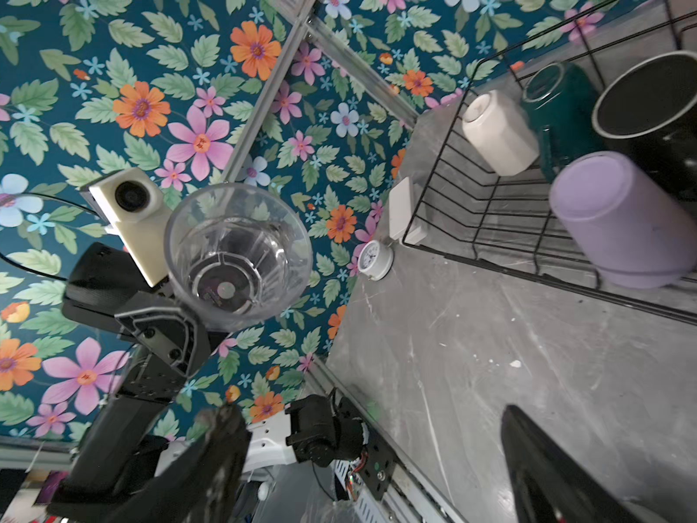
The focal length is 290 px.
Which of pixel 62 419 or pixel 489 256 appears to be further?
pixel 62 419

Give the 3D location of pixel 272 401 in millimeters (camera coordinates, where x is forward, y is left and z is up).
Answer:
(827, 202, -357)

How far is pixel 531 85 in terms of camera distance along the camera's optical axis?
335mm

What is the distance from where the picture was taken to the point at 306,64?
77.4 centimetres

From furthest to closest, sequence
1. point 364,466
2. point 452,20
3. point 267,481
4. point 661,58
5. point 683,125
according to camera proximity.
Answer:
point 267,481 → point 452,20 → point 364,466 → point 661,58 → point 683,125

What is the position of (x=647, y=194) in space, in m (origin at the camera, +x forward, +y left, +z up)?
(0.208, -0.231, 0.049)

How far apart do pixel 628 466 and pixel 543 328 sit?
0.471ft

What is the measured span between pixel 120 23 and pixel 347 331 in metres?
0.779

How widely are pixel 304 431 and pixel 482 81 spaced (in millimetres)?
779

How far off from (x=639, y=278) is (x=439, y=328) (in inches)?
11.32

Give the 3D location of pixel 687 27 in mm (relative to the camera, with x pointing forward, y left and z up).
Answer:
(331, -432, 281)

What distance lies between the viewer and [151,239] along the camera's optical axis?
25.0cm

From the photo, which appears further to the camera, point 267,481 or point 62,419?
point 267,481

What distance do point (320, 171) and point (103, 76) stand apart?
0.473 metres

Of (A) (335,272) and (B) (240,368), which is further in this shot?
(A) (335,272)

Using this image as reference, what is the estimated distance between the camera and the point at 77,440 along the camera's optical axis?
2.147ft

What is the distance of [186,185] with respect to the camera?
27.20 inches

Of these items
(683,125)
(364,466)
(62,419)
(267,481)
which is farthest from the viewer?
(267,481)

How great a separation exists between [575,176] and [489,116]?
0.197m

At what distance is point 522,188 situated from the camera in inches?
18.06

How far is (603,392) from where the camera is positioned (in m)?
0.292

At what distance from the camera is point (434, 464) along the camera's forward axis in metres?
0.428

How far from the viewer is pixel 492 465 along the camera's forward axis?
1.183 feet
